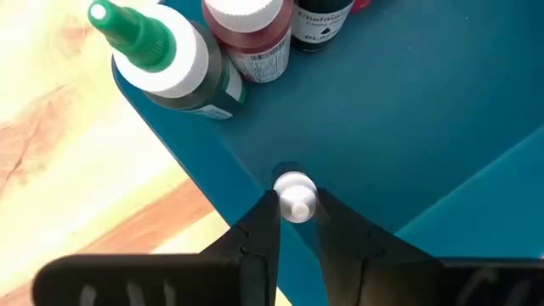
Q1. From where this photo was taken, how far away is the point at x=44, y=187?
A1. around 0.190 metres

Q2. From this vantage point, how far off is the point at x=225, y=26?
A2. around 0.093 metres

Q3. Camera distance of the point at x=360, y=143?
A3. around 0.181 metres

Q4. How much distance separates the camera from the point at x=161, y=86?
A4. around 0.086 metres

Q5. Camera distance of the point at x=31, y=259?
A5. around 0.195 metres

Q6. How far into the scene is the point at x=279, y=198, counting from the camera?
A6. around 0.098 metres

